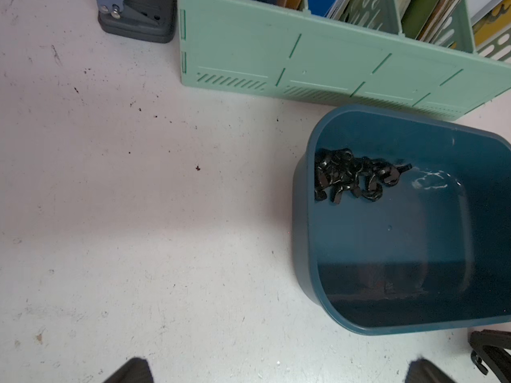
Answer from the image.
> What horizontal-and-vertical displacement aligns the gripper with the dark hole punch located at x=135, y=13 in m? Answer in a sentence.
The offset is 0.114 m to the left and 0.130 m up.
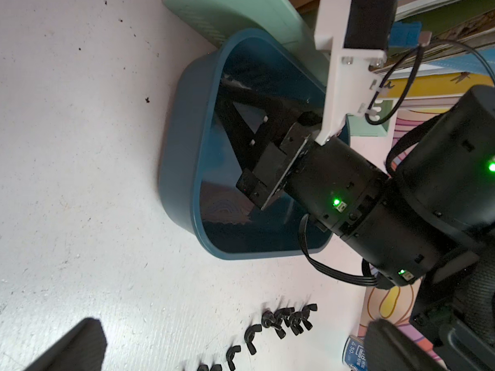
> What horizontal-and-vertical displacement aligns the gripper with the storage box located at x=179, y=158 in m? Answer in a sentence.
The offset is 0.038 m to the left and 0.011 m up.
